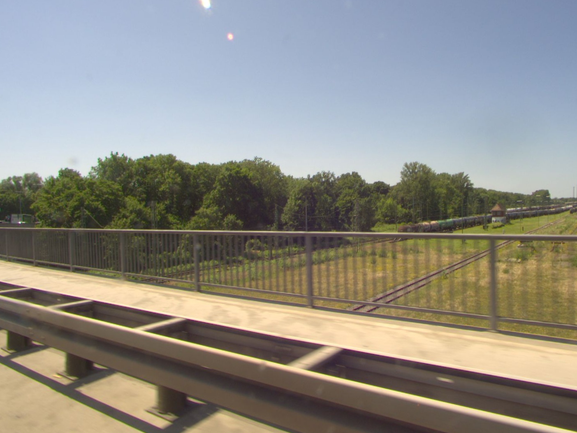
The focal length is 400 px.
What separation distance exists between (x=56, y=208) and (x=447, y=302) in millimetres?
68420

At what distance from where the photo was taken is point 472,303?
38.6 metres

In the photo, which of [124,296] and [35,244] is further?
[35,244]

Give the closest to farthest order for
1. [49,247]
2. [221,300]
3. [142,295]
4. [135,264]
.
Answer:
[142,295]
[135,264]
[49,247]
[221,300]

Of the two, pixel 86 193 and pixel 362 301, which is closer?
pixel 362 301

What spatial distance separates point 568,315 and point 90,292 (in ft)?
125

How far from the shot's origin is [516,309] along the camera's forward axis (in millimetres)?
35387

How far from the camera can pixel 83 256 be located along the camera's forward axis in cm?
966

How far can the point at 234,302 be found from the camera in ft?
139

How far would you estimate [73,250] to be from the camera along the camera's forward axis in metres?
10.1

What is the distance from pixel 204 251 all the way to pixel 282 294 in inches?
1580

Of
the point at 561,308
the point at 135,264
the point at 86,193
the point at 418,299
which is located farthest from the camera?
the point at 86,193

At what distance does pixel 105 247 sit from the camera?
8.90 metres

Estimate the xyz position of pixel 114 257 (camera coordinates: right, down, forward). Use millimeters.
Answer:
(-3586, 827, 8729)

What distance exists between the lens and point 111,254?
866 centimetres

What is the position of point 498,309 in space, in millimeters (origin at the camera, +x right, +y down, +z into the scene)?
(19686, 8318, 36154)

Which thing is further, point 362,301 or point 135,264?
point 362,301

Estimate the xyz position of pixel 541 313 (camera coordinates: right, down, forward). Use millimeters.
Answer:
(22479, 8213, 33953)

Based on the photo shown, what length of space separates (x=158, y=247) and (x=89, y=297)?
1.36m

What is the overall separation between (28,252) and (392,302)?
114 feet

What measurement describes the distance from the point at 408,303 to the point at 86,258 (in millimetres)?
35018

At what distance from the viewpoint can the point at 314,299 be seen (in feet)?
140

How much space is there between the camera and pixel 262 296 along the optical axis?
46.0 meters
